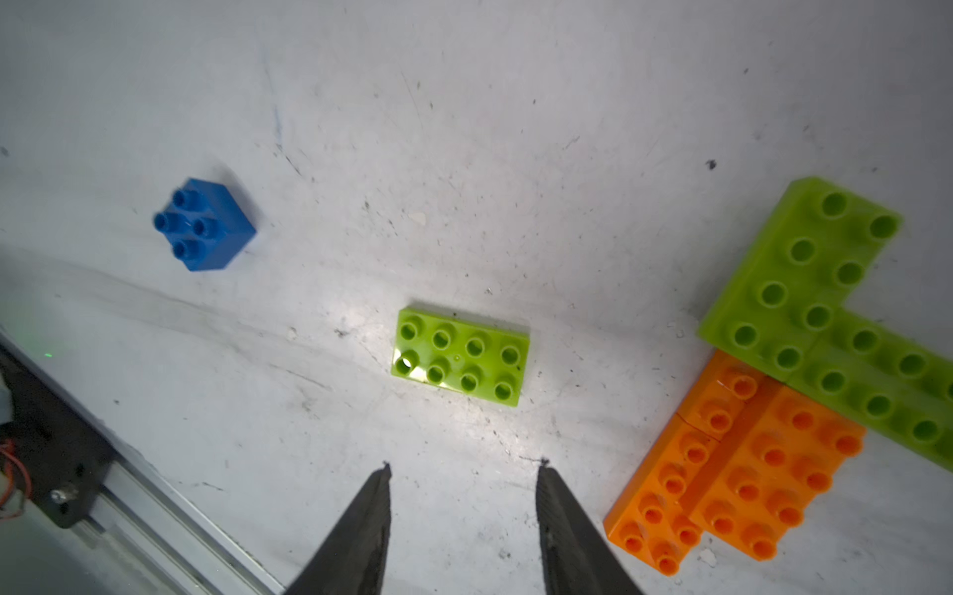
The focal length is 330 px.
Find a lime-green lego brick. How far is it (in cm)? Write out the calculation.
Location: (451, 354)
Opposite edges: (395, 341), (524, 371)
Apparent span = √((524 - 395)² + (371 - 341)²) = 132 px
Real span ≈ 6.1 cm
Depth = focal length · real span / apparent span = 330 · 6.1 / 132 = 15.2 cm
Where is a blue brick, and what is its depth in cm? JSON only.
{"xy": [203, 224], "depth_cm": 16.4}
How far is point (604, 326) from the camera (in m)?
0.15
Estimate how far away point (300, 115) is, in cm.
16.5
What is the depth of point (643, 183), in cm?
14.3
